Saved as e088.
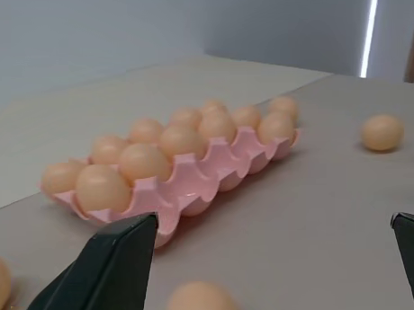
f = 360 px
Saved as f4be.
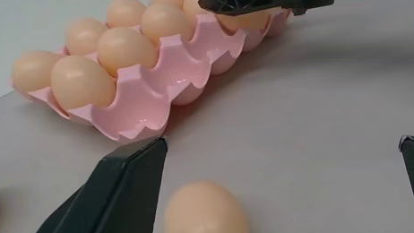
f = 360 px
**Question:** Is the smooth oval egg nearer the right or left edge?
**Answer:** left

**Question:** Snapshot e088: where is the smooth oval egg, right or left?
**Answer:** left

